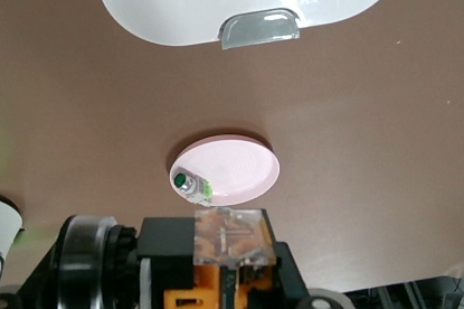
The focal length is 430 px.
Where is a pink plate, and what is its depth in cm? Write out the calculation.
Position in the image: (240, 169)
Endpoints: (170, 170), (278, 170)
Span in pixels = 278 - 170 = 108 px
Physical span ≈ 18.0 cm
Distance = focal length · physical span / span in pixels = 430 · 18.0 / 108 = 71.7 cm
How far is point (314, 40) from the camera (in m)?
0.555
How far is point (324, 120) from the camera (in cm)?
66.5
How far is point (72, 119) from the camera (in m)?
0.634
